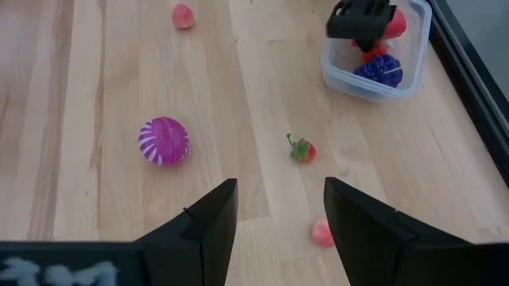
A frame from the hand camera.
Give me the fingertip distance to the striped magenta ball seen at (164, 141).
About 7.9 inches from the striped magenta ball seen at (164, 141).

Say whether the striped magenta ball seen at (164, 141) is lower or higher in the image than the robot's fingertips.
In the image, the striped magenta ball seen at (164, 141) appears higher than the robot's fingertips.

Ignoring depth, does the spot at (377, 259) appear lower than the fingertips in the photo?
Yes.

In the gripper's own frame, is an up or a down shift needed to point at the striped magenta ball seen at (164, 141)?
To aim directly at the striped magenta ball seen at (164, 141), the end effector must shift, in its own frame, down.

